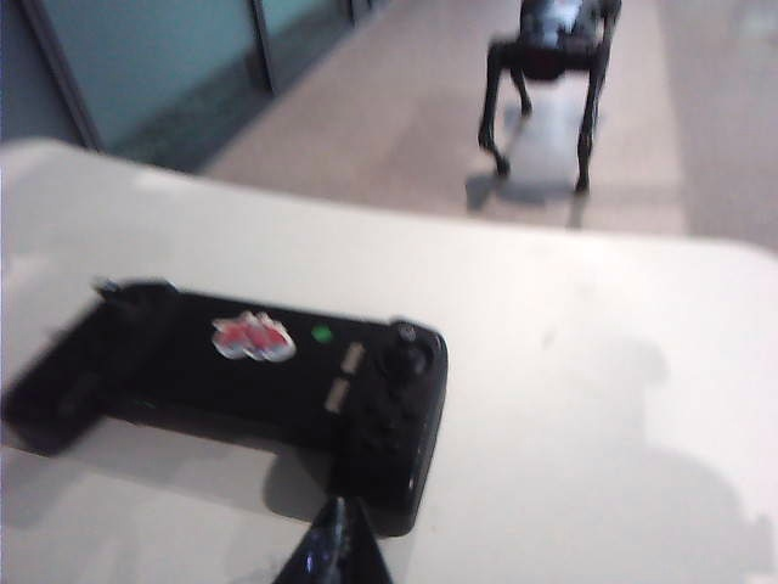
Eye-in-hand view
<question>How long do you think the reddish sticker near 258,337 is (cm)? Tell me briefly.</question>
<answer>About 4.5 centimeters.</answer>
